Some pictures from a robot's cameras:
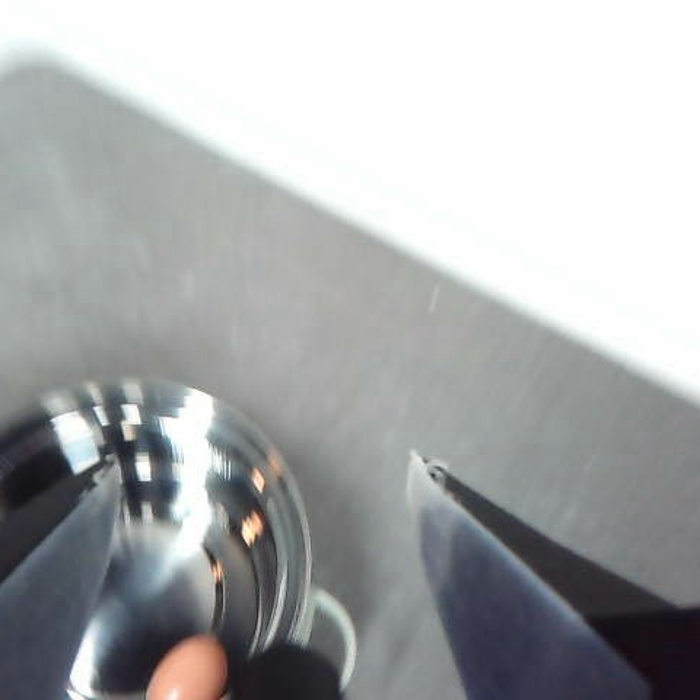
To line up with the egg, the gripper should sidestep left.
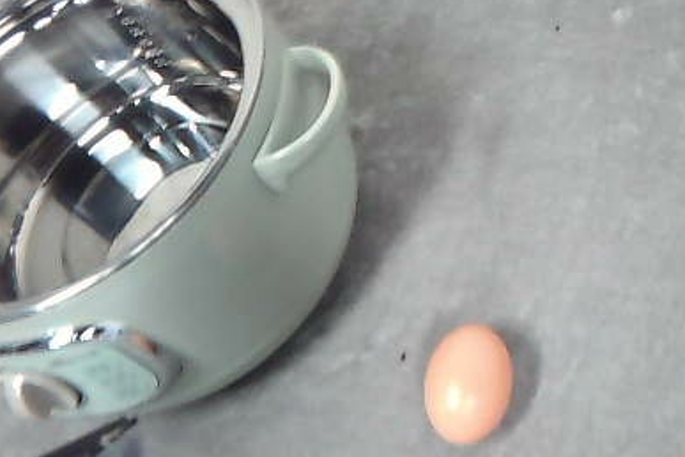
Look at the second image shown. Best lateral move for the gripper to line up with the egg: right.
